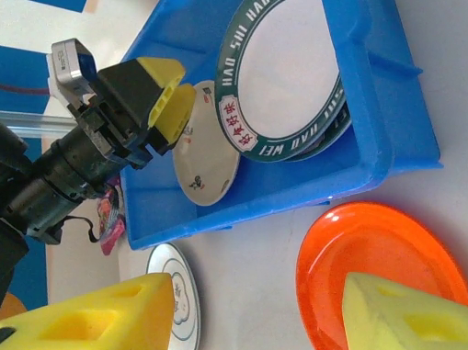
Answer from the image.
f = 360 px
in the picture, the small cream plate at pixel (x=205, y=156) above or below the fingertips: Above.
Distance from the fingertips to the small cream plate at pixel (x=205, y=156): 14.7 inches.
